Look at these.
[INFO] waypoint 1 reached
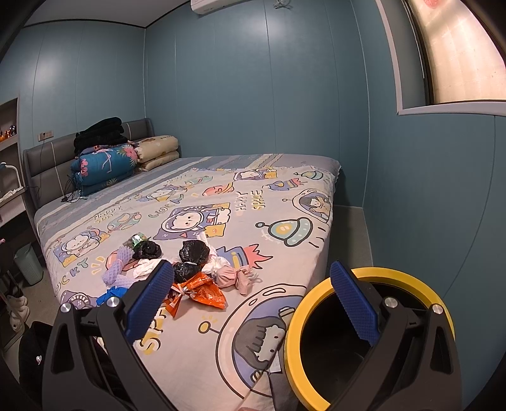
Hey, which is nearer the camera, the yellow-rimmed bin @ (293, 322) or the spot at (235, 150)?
The yellow-rimmed bin @ (293, 322)
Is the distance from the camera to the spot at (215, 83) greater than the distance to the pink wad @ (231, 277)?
Yes
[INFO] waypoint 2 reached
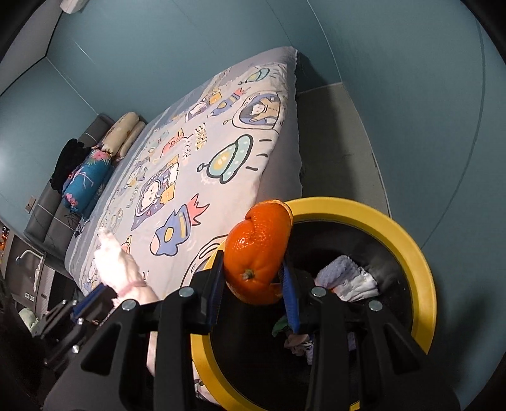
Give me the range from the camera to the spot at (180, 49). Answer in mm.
1179 mm
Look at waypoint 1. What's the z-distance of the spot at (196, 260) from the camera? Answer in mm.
404 mm
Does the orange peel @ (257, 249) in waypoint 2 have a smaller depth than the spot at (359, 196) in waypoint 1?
Yes
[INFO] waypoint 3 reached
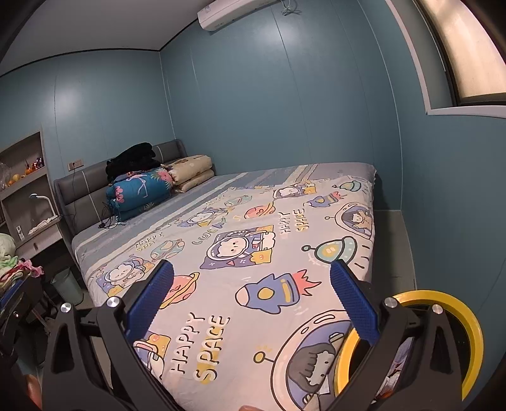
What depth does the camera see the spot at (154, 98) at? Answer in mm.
2198 mm
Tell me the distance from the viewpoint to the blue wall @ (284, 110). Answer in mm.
1664 mm
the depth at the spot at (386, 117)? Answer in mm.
1203 mm
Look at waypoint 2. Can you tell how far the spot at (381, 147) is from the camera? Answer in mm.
612 mm
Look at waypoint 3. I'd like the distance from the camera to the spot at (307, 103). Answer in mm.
1521 mm
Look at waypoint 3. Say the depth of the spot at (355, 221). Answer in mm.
654 mm
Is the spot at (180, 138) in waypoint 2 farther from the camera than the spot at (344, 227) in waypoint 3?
Yes
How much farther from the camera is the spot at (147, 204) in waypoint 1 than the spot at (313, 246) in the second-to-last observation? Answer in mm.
610 mm
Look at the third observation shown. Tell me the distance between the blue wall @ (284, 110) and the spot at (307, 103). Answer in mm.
242 mm
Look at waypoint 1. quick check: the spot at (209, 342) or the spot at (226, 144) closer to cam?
The spot at (209, 342)
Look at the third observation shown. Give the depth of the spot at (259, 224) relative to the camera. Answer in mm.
835 mm
